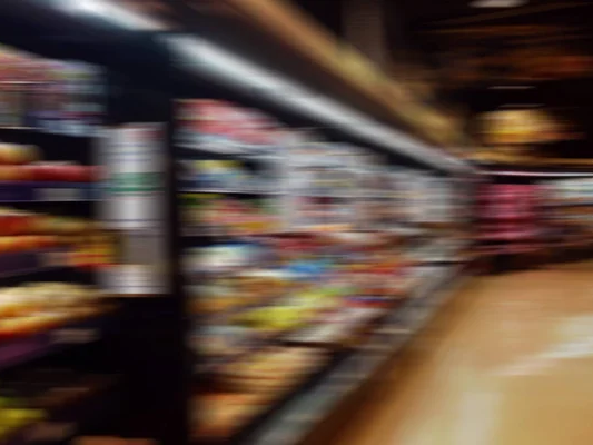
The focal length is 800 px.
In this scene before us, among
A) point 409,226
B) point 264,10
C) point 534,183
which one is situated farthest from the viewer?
point 534,183

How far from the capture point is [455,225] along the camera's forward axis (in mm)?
8238

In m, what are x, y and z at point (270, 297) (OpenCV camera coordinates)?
(-0.10, 0.29, 3.09)

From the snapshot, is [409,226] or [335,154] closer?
[335,154]

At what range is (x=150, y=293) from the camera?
81.6 inches

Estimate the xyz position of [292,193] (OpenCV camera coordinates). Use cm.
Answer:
(-2, -12, 337)

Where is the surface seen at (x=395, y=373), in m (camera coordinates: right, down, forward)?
(0.56, 0.86, 4.53)

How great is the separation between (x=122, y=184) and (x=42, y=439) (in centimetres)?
66

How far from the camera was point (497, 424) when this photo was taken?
11.4ft

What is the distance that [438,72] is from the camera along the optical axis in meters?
11.0

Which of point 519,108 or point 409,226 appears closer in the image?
point 409,226

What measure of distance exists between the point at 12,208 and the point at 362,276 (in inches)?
100

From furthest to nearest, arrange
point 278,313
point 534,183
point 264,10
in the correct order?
point 534,183 > point 278,313 > point 264,10

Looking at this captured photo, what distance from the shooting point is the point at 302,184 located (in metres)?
3.46

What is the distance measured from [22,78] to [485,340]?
411 cm

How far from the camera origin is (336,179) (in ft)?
13.2

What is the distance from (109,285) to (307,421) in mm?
1229

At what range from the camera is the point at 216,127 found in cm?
267

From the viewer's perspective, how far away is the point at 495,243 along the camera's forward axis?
978 centimetres

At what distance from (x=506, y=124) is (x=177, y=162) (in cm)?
1005

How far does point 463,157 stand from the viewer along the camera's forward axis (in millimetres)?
8791

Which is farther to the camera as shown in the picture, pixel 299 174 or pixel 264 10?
pixel 299 174

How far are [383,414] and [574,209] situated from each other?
7800mm
